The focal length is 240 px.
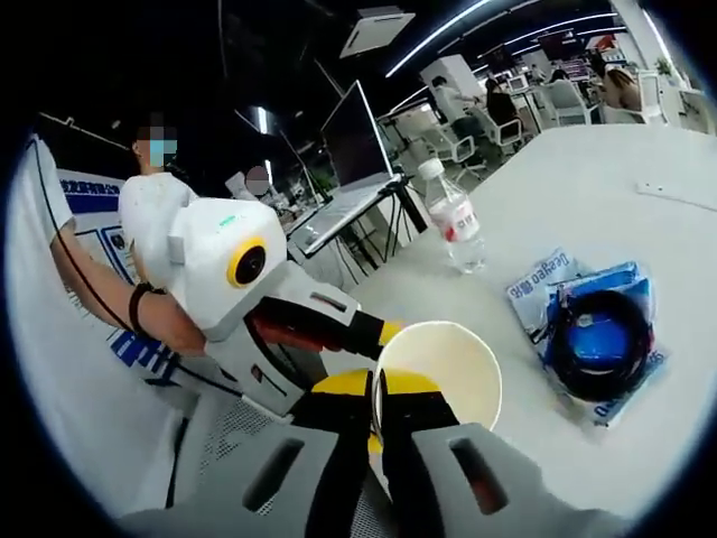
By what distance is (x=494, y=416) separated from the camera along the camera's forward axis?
0.285 feet

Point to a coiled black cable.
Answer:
(594, 335)

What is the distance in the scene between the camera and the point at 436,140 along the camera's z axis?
109.98 inches

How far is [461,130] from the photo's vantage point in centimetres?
283.4

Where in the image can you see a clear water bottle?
[454, 224]

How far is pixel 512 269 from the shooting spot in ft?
0.947

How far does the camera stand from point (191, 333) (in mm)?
115

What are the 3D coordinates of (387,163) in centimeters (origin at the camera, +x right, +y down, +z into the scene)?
(3.6, -20.7, 46.2)

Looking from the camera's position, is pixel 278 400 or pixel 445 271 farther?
pixel 445 271

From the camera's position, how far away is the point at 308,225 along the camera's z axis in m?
0.654

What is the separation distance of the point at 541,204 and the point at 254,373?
497mm

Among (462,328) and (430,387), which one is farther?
(462,328)

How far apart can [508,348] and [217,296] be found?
25.3cm

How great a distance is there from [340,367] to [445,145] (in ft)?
10.086

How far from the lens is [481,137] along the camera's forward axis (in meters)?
2.567

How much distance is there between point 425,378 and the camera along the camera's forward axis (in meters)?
0.090

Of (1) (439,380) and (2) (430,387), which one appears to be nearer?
(2) (430,387)

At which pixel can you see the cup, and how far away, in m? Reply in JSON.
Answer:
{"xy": [443, 370], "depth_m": 0.114}

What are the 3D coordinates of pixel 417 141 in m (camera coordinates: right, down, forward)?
(0.993, -2.516, 4.413)

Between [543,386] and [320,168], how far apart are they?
191.87 inches
